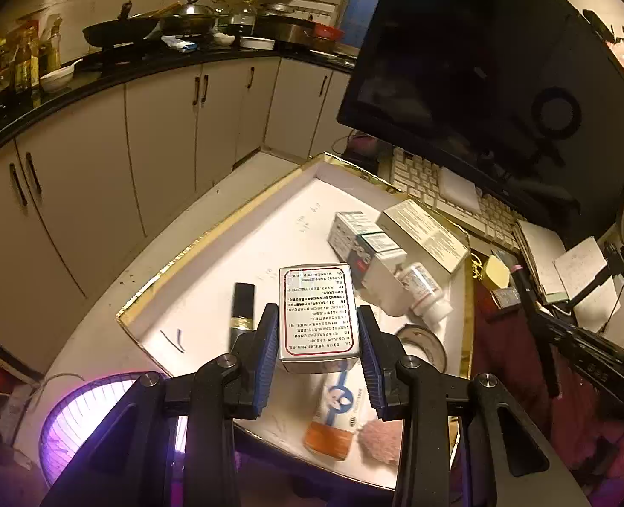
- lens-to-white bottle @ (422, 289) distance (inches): 8.5
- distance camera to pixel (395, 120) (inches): 14.8
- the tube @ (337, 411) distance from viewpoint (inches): 5.4
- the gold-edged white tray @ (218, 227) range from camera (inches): 7.4
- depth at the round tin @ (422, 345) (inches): 8.1
